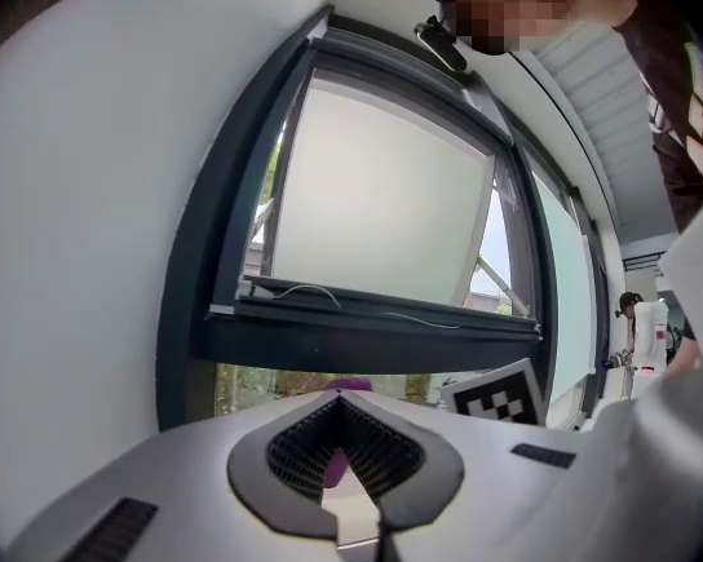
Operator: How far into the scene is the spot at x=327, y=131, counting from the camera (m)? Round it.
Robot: 0.50 m
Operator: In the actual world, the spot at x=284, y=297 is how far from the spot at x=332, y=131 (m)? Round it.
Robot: 0.54 m
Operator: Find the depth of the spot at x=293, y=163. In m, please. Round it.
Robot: 0.50 m
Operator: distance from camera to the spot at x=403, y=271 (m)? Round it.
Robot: 0.64 m
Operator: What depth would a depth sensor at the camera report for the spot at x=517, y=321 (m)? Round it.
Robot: 0.38 m
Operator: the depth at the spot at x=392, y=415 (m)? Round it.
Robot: 0.07 m
